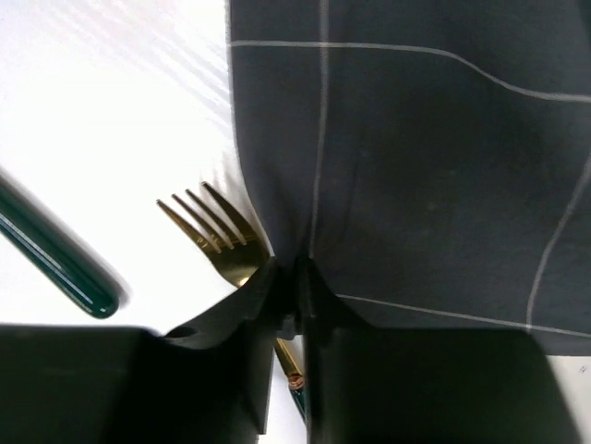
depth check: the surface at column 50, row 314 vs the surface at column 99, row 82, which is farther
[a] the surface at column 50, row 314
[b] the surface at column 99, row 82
a
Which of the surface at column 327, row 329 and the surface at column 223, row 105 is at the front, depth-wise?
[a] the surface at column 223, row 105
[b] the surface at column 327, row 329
b
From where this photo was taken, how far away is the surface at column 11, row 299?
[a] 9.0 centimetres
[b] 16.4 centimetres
b
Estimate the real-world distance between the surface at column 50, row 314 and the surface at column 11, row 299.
1.8 centimetres
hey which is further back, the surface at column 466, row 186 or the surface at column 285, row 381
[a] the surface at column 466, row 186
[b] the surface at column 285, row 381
b
